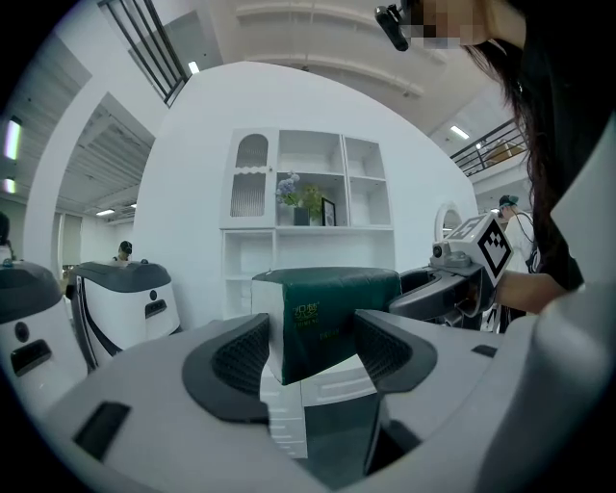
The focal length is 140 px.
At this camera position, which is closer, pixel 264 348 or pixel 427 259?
pixel 264 348

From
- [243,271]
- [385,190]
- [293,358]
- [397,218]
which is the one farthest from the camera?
[397,218]

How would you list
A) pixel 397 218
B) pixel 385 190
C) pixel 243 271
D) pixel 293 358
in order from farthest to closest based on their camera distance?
pixel 397 218 → pixel 243 271 → pixel 385 190 → pixel 293 358

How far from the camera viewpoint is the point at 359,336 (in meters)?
0.083

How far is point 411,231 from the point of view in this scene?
3.639 ft

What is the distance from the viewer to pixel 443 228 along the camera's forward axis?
111.2 cm

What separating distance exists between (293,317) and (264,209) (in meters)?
0.721

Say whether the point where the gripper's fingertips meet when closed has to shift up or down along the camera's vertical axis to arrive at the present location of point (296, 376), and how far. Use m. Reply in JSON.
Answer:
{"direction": "down", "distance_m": 0.035}

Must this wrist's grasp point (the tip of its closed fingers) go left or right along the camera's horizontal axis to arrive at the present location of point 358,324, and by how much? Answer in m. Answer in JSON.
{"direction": "right", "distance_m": 0.024}

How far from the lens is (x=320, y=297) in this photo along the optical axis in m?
0.087

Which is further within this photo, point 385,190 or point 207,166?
point 207,166

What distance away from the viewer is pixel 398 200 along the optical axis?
1.111 meters

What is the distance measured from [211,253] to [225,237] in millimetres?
350

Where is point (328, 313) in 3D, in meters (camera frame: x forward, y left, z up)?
(0.090, -0.013, -0.045)

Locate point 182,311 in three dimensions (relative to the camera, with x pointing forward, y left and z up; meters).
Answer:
(0.853, 0.983, -0.520)

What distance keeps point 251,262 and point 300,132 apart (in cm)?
92.8

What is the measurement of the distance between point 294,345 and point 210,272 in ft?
3.612

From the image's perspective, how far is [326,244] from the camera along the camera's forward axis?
40.05 inches

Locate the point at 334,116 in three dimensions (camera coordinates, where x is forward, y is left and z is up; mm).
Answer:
(1111, -238, 1227)

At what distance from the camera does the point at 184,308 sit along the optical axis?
858 mm

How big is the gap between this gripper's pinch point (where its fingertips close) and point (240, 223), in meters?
0.718

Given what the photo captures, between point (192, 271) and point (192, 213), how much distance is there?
441 millimetres

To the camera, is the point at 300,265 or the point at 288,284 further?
the point at 300,265

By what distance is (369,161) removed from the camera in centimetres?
97.2

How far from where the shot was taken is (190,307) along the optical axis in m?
0.867

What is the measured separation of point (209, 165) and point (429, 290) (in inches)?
57.00

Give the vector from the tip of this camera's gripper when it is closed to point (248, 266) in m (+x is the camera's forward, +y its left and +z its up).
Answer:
(0.837, 0.424, -0.097)
